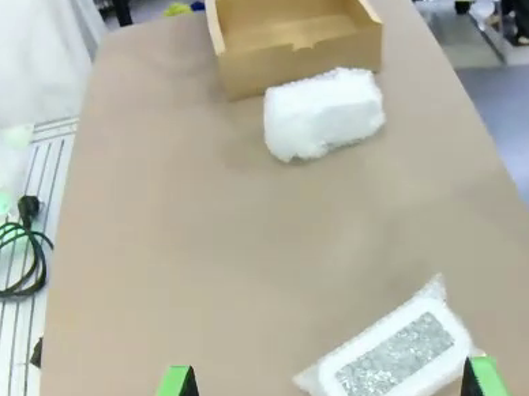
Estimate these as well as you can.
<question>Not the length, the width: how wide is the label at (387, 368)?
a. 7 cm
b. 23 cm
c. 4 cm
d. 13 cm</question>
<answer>c</answer>
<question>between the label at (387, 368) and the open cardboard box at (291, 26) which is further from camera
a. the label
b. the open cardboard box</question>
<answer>b</answer>
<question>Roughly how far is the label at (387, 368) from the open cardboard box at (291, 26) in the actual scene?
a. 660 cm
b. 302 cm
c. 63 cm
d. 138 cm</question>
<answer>c</answer>
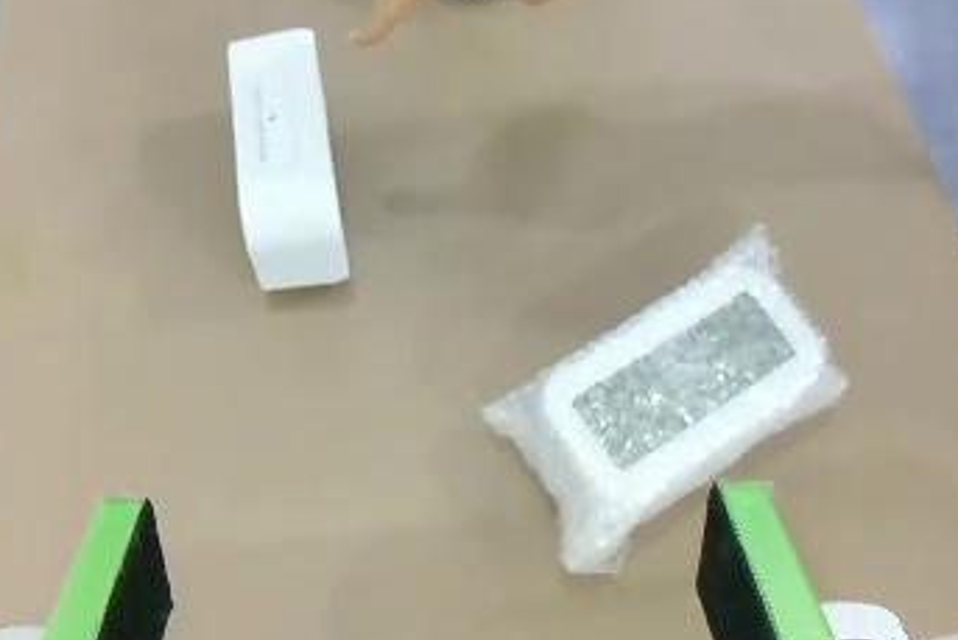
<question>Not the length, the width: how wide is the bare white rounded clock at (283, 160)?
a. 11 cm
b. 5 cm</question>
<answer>b</answer>
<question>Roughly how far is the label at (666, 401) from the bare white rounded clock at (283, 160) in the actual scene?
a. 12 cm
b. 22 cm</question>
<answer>b</answer>
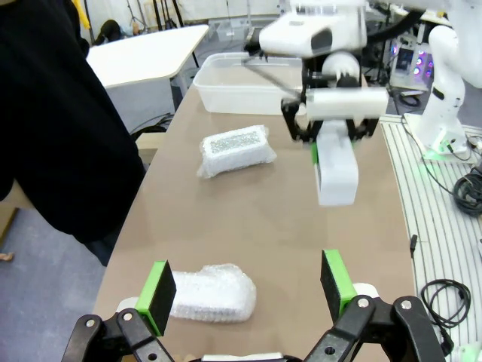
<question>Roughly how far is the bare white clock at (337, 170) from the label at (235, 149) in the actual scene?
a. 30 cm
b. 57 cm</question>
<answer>a</answer>
